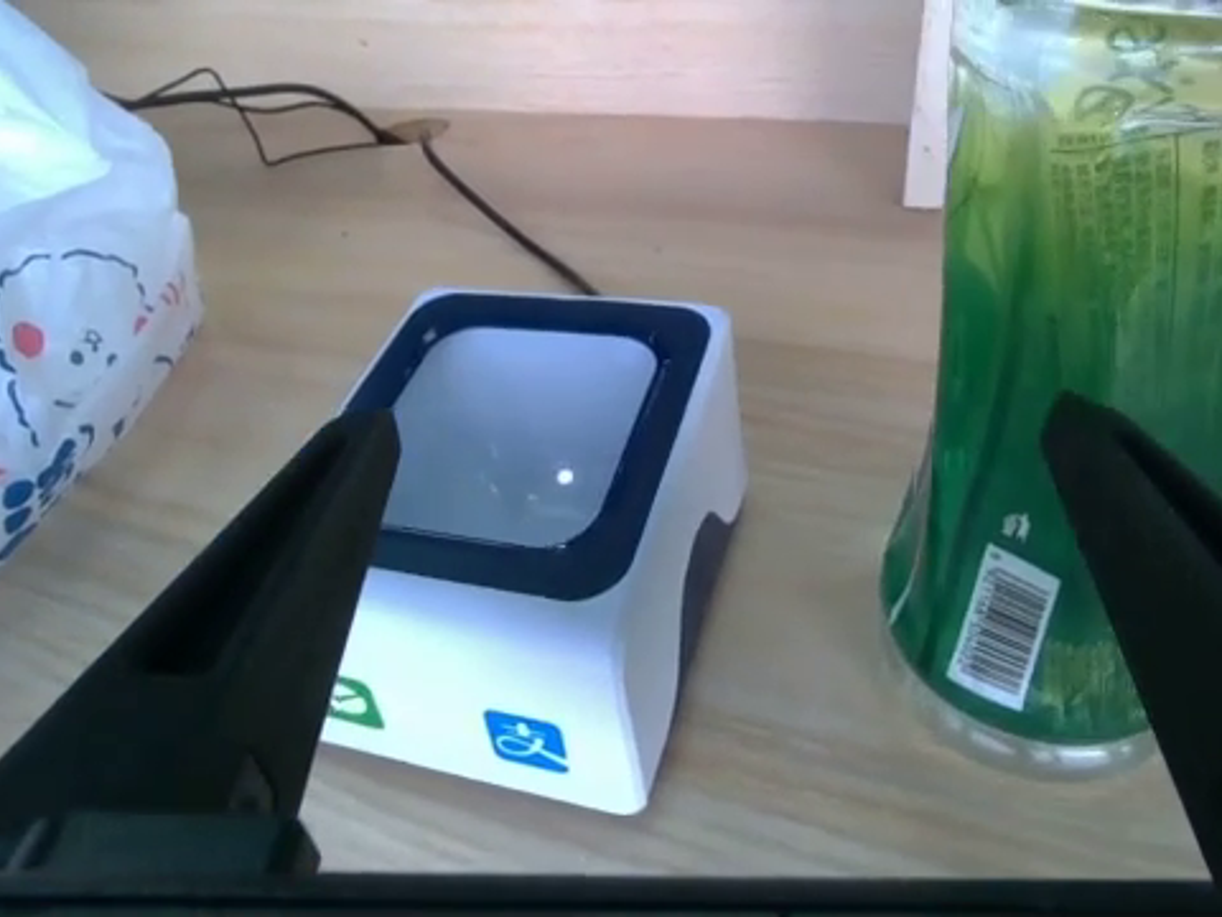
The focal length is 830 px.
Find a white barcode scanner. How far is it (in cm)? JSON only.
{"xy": [556, 538], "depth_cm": 18.0}
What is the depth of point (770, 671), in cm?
21.1
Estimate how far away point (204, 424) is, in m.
0.321
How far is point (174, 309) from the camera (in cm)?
31.7
